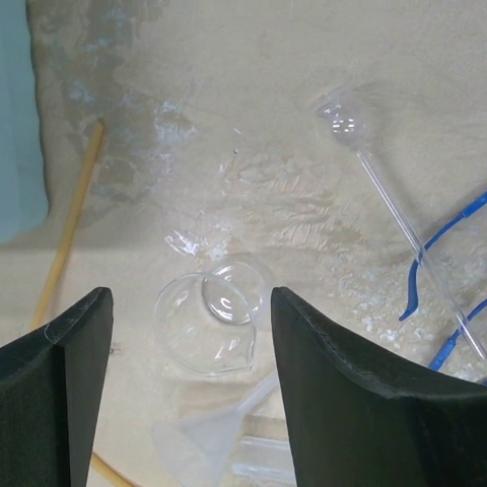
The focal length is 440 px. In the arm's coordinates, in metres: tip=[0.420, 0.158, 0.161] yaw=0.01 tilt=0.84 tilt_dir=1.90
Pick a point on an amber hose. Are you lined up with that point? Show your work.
Amber hose: at (75, 210)
Going straight down, the gripper lands at: (269, 250)
Offset right in the picture ≈ -0.145 m
Offset up in the picture ≈ 0.026 m
Picture right, in the arm's axes = (cos(yaw), sin(yaw)) = (cos(0.01), sin(0.01)) = (1.000, 0.010)
Picture up, in the arm's axes = (-sin(yaw), cos(yaw)) = (-0.010, 1.000)
Move = offset right × picture right + offset up × picture up = -0.145 × (1.000, 0.010) + 0.026 × (-0.010, 1.000) = (-0.145, 0.025) m
Target = tip + move = (0.420, 0.158) + (-0.145, 0.025) = (0.275, 0.183) m
Distance to move = √((-0.145)² + 0.025²) = 0.147 m
Lined up (within 0.02 m)? 0.147 ≥ 0.02, so no
